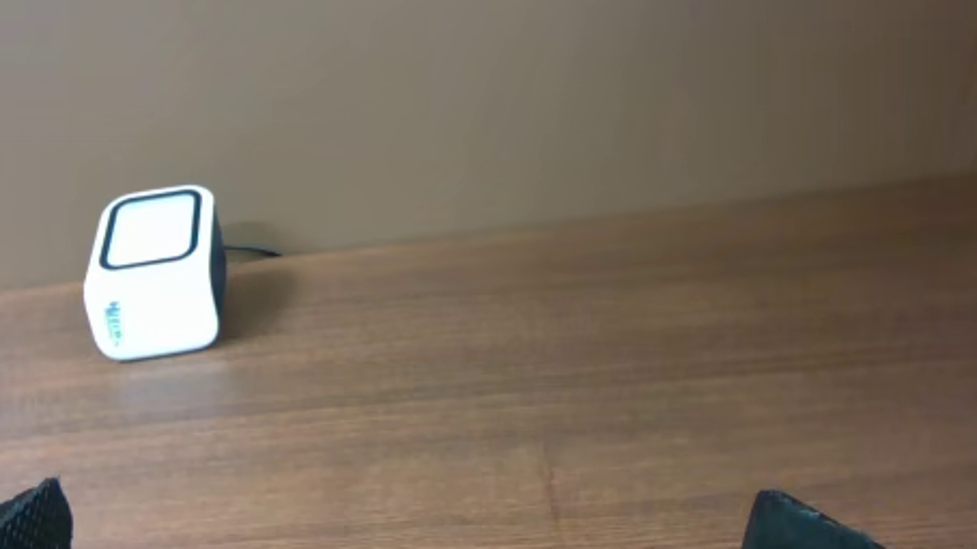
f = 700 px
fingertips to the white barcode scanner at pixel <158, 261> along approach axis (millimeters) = 379
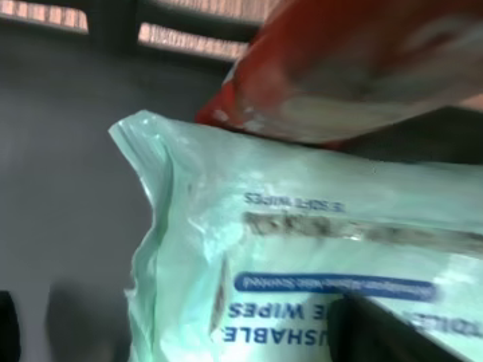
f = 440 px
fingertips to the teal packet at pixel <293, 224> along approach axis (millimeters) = 7
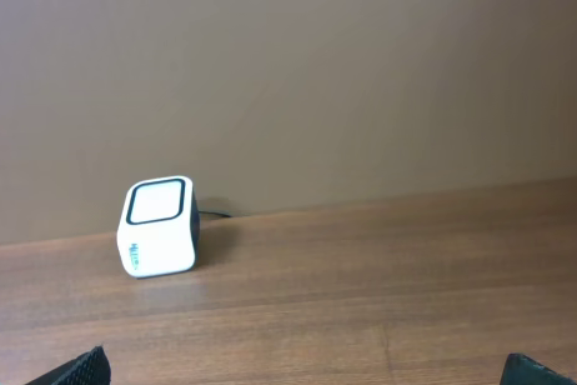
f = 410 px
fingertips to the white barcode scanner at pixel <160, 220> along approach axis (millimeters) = 378
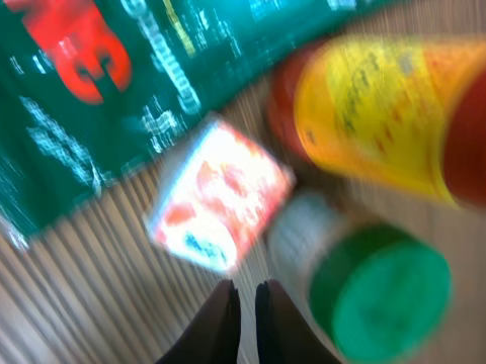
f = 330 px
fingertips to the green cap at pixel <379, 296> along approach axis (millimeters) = 40
